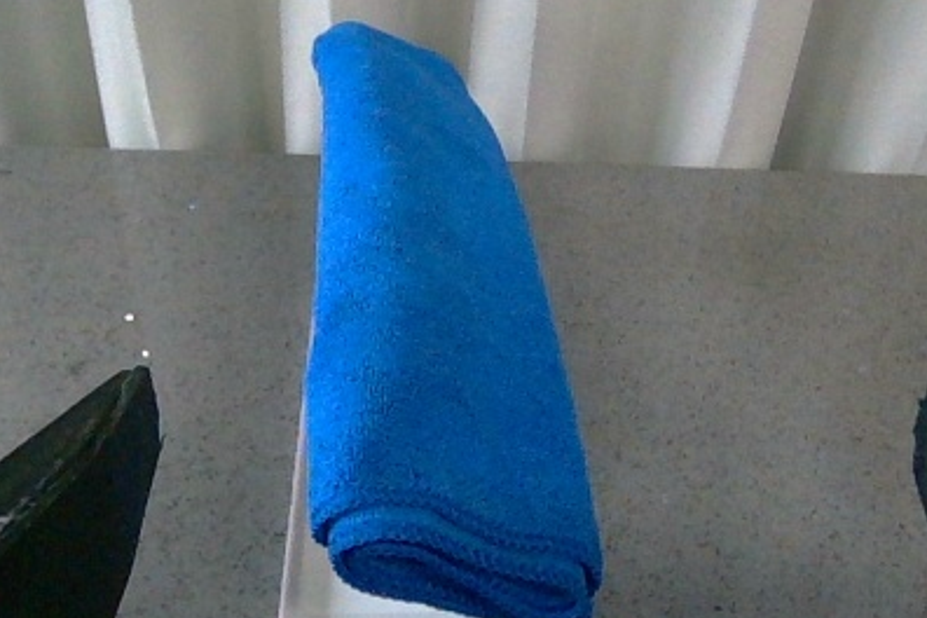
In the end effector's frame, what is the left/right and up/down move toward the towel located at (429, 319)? left: 0.013 metres / down: 0.132 metres
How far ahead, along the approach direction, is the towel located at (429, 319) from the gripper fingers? ~0.195 metres
